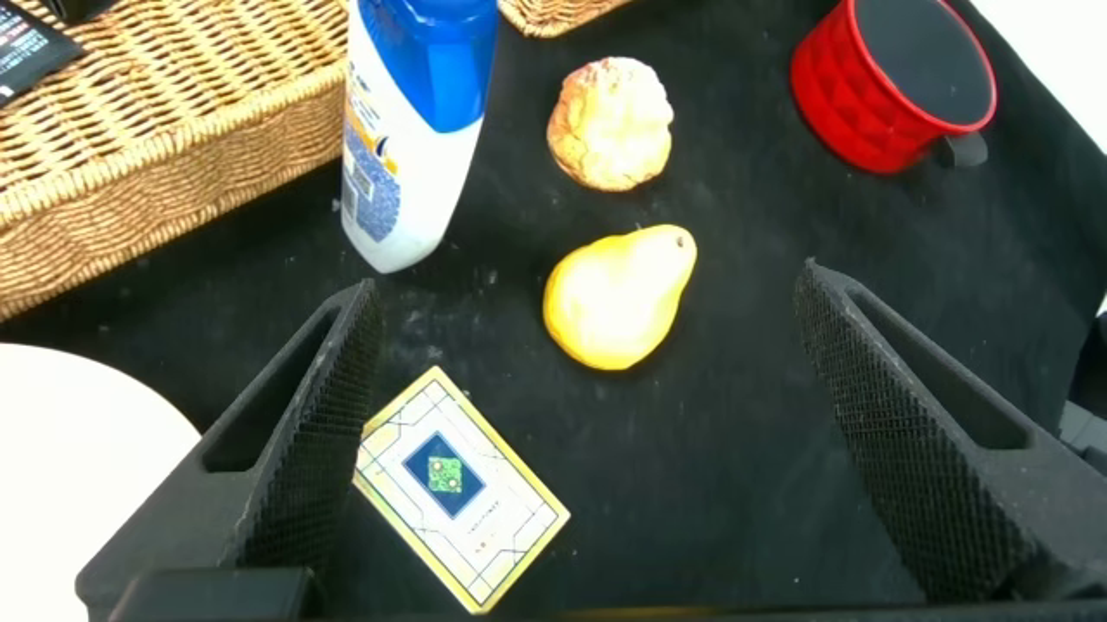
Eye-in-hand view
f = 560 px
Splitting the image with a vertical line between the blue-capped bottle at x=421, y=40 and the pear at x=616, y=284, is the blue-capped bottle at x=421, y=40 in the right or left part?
Left.

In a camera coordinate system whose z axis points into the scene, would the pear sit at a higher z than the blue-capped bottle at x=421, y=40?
Yes.

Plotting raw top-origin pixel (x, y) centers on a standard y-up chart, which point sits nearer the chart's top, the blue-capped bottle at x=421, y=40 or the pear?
The pear.

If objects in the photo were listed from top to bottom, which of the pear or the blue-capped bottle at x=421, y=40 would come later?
The pear.

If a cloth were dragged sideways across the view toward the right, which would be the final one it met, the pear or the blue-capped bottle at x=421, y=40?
The pear.

